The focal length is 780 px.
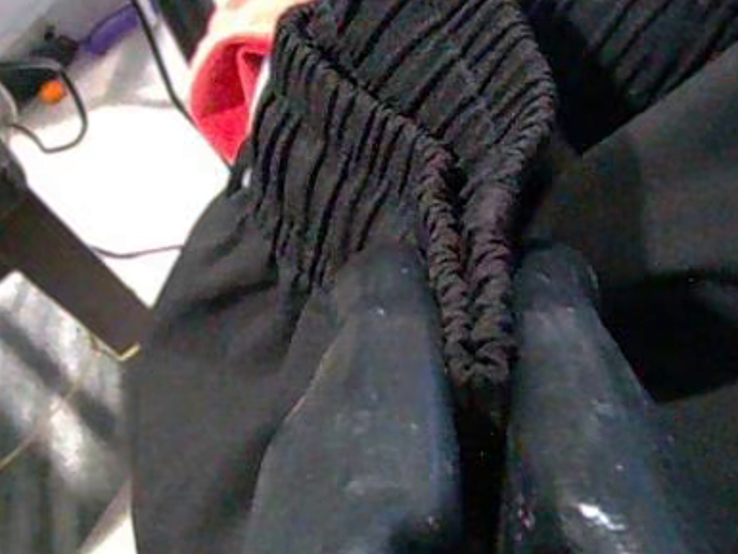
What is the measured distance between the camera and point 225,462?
0.418 feet

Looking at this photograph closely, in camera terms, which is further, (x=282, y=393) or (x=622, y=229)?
(x=282, y=393)

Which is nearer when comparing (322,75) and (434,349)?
(434,349)

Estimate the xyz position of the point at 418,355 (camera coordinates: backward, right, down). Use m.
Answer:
(-0.064, 0.004, 0.006)

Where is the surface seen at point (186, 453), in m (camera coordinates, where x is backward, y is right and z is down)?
(-0.135, -0.030, 0.030)

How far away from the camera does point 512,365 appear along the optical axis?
66 mm

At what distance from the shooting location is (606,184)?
9.4 cm

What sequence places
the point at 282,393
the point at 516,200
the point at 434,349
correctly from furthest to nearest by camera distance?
the point at 282,393 → the point at 516,200 → the point at 434,349

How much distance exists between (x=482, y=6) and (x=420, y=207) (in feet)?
0.096

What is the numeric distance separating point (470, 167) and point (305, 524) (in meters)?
0.054

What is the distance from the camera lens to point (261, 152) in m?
0.129

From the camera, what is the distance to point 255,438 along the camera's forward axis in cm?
12.7

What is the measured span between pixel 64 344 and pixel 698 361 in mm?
732

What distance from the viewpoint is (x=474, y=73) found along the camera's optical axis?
0.098 metres

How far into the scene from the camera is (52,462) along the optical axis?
2.293 ft

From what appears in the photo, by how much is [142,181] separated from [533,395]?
2.667ft

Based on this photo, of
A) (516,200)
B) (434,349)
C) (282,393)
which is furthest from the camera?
(282,393)

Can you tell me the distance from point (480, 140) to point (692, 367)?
3.8 cm

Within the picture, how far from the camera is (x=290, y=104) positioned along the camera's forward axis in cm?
12.2

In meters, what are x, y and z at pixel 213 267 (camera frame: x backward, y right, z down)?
(-0.149, -0.029, -0.002)

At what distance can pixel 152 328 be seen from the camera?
0.156m

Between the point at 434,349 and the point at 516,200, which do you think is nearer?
the point at 434,349

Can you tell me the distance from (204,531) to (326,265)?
1.81 inches
